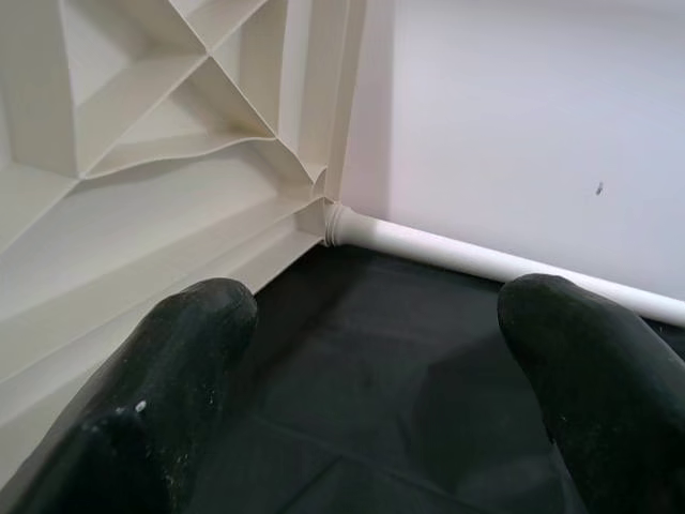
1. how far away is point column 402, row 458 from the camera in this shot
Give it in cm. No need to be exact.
roughly 28 cm
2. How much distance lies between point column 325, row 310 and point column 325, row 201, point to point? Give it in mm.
roughly 144 mm
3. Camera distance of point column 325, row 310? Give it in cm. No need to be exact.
roughly 42 cm
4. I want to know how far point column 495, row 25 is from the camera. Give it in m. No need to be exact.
roughly 0.45 m
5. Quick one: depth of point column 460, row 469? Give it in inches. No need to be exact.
roughly 11 in
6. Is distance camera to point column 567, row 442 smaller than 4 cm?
no
